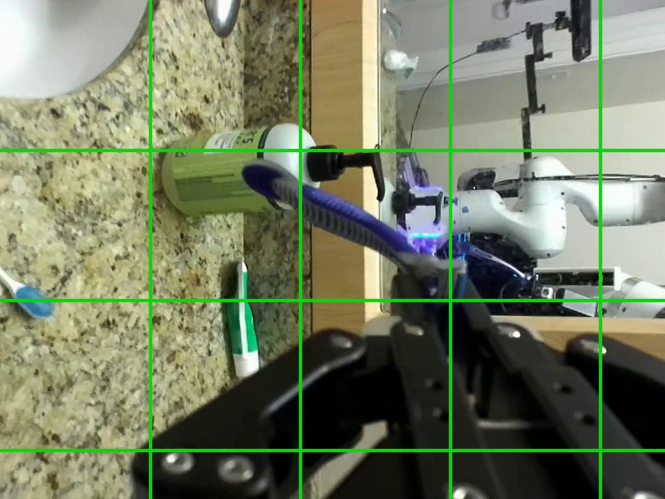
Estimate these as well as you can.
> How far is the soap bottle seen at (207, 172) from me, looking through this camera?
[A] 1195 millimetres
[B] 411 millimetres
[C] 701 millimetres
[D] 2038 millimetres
B
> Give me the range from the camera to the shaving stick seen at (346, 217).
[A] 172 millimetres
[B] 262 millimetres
A
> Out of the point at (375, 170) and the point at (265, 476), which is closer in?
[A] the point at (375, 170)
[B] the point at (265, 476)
B
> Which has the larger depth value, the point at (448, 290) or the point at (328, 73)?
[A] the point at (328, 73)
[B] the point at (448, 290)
A
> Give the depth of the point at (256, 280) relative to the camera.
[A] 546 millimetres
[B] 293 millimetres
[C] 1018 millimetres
A
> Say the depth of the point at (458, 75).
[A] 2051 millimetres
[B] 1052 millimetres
A
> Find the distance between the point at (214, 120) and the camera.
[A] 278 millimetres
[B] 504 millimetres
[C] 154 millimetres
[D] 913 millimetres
B
